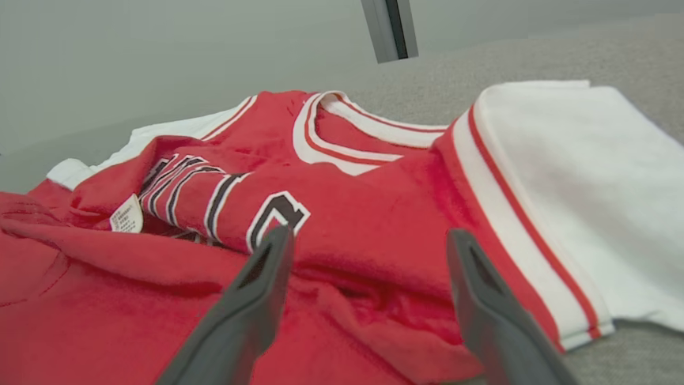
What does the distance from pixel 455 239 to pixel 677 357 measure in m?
0.080

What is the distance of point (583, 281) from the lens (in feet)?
0.392

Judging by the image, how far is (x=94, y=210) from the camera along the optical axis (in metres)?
0.228

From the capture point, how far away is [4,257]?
0.260 meters

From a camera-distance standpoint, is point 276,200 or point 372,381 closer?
point 372,381

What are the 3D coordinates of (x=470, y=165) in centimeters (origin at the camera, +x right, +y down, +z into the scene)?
(5.2, -1.1, 15.5)

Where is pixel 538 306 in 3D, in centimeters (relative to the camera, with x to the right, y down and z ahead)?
(6.3, 3.7, 11.8)

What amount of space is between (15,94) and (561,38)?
3.299 feet

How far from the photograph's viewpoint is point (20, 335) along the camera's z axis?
0.622 ft

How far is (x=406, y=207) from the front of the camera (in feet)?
0.488

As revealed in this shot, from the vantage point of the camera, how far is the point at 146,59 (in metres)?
0.740

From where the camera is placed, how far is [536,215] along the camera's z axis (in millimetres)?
137

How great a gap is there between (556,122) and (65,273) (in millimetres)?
258

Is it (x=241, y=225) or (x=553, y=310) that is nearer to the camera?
(x=553, y=310)

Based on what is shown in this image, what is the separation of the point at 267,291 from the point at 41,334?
0.169 m

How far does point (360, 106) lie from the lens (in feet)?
0.963

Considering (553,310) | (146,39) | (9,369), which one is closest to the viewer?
(553,310)

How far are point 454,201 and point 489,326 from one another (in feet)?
0.282

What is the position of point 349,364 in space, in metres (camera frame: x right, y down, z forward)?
(0.002, 0.059, 0.130)

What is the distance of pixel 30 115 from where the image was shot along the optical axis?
87.6 cm

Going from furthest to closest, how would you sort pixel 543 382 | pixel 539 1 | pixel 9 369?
1. pixel 539 1
2. pixel 9 369
3. pixel 543 382

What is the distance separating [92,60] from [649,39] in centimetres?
85.1

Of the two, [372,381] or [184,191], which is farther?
[184,191]
